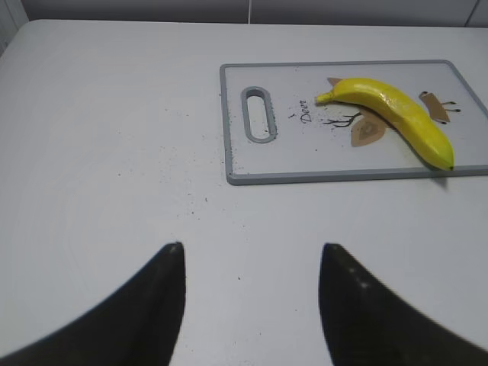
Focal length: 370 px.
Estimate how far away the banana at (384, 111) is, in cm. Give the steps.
Real size: about 16.6 cm
Edge pixels: (335, 84), (451, 147)
Size in the image = sqrt((451 - 335)^2 + (147 - 84)^2) = 132 px
Distance = focal length * real size / size in the image = 370 * 16.6 / 132 = 46.5 cm
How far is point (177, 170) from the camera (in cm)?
43.5
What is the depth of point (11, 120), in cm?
47.5
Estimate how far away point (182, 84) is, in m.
0.540
